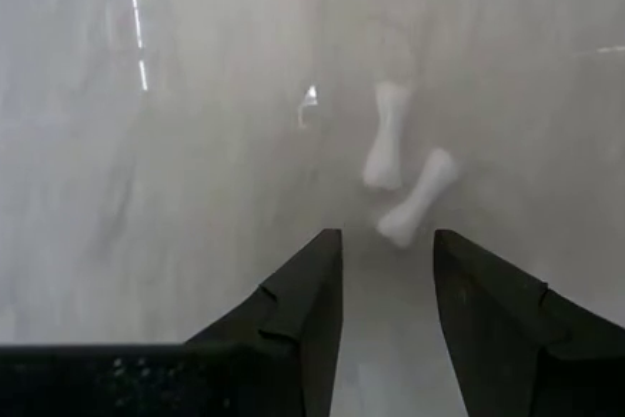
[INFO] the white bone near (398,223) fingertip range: 0.008 metres
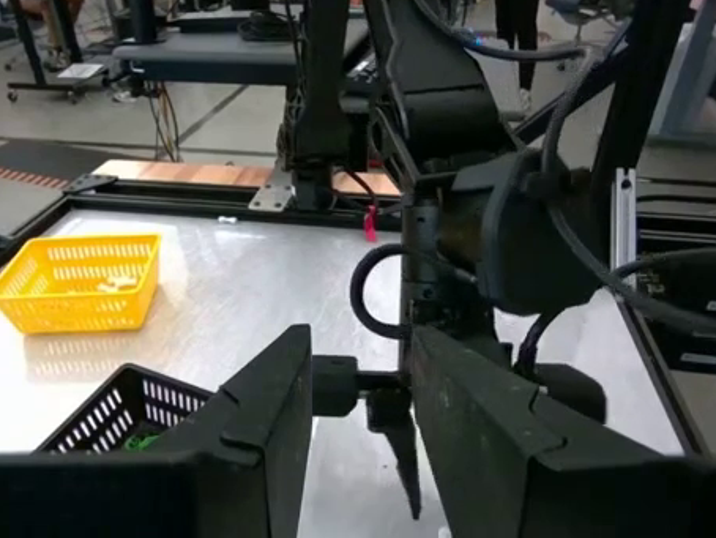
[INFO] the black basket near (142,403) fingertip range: 0.356 metres
